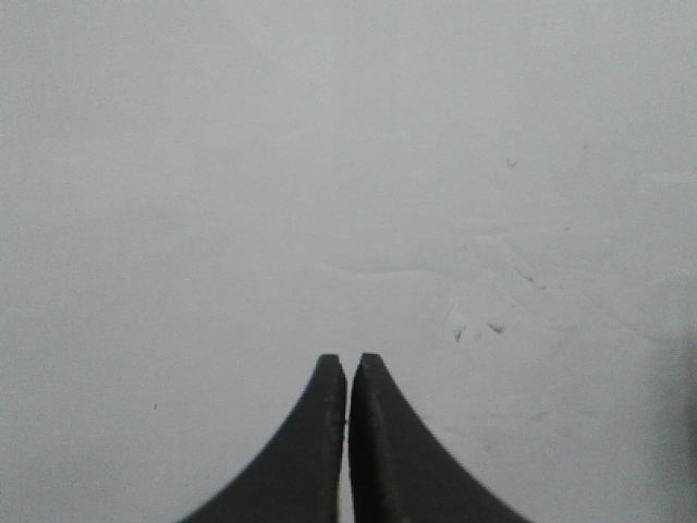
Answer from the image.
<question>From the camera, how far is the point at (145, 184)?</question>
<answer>25.1 cm</answer>
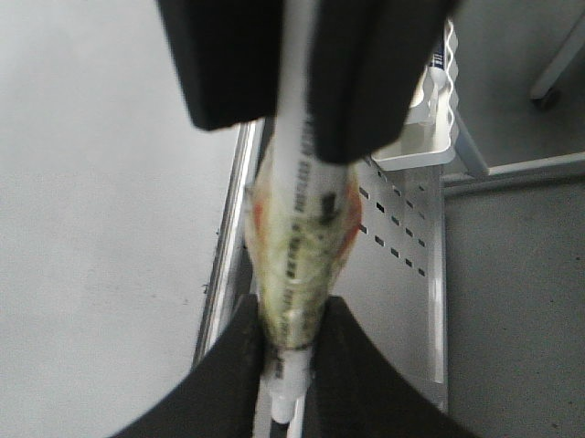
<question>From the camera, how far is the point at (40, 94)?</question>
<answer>19.2 cm</answer>
